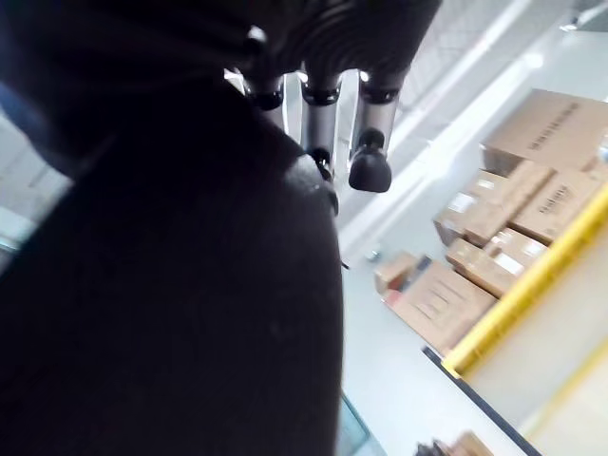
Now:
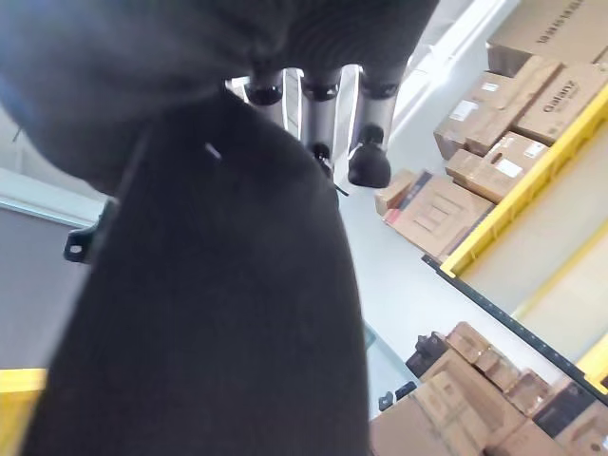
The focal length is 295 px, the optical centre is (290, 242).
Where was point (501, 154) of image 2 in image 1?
[499, 248]
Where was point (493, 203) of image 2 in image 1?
[495, 298]
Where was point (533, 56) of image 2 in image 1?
[525, 160]
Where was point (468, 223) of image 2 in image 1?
[471, 316]
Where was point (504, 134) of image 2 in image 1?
[502, 229]
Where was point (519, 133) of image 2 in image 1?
[516, 230]
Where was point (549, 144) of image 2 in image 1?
[547, 244]
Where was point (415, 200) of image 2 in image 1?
[416, 285]
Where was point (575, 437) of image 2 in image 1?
out of view
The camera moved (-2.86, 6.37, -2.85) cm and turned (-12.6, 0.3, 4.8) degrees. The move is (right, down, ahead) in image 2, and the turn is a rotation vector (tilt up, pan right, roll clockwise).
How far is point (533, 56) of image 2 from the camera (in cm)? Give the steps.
In image 1: (525, 160)
Lens distortion: small
Corrected for the turn = (525, 160) rotated by (12.6, -0.3, -4.8) degrees = (535, 63)
Disparity in y = 63 - 56 = 7 px, too small to triangulate
Estimated depth ≈ 157.1 cm
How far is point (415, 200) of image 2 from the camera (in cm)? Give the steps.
In image 1: (416, 285)
Lens distortion: small
Corrected for the turn = (416, 285) rotated by (12.6, -0.3, -4.8) degrees = (414, 209)
Disparity in y = 209 - 200 = 9 px, too small to triangulate
Estimated depth ≈ 182.0 cm
